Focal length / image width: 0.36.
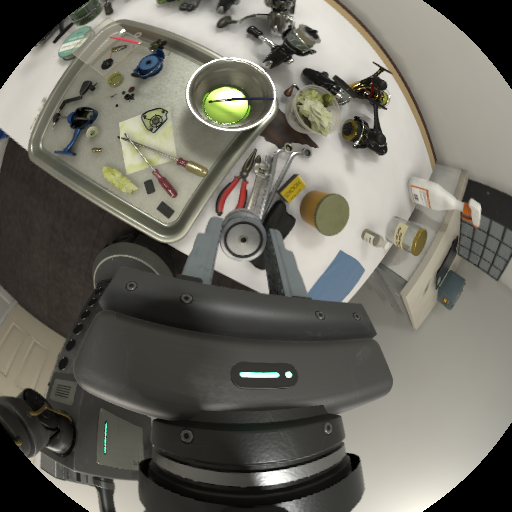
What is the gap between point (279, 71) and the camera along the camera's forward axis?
0.22m

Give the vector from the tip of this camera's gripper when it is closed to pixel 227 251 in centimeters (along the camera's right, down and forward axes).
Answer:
(-1.3, 1.5, -0.5)

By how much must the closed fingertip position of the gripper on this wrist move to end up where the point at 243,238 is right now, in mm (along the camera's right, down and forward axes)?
(0, 4, 3)

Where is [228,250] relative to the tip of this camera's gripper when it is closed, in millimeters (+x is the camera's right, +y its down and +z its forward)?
(-12, 14, -5)

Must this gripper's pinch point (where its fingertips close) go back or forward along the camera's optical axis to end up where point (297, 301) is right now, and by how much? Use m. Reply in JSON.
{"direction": "back", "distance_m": 0.081}

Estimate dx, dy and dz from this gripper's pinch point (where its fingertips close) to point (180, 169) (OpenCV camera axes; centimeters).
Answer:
(-11.6, -12.6, 11.5)

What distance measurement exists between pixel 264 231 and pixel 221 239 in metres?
0.03

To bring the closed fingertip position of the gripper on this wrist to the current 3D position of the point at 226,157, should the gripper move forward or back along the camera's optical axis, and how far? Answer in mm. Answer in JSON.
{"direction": "forward", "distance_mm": 118}

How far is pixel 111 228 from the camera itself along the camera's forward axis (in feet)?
2.90

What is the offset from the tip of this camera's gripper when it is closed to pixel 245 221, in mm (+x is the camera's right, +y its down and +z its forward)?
(2, -7, -13)

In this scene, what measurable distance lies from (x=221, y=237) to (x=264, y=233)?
0.110 feet

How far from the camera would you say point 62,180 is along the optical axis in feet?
0.57

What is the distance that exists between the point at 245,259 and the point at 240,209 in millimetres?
46

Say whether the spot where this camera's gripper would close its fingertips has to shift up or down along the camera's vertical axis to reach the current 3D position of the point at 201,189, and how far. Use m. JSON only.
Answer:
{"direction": "up", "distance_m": 0.093}

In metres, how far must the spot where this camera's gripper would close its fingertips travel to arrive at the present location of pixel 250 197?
0.19

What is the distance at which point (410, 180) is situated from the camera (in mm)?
407

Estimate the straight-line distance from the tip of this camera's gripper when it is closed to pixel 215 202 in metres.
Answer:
0.19

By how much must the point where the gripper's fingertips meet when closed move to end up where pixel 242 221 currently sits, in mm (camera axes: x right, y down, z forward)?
(0, -7, -14)

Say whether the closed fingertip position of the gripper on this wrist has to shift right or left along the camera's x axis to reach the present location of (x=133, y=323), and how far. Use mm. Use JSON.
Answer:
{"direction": "left", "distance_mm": 25}

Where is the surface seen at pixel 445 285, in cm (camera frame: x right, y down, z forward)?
(93.6, 14.6, 55.3)
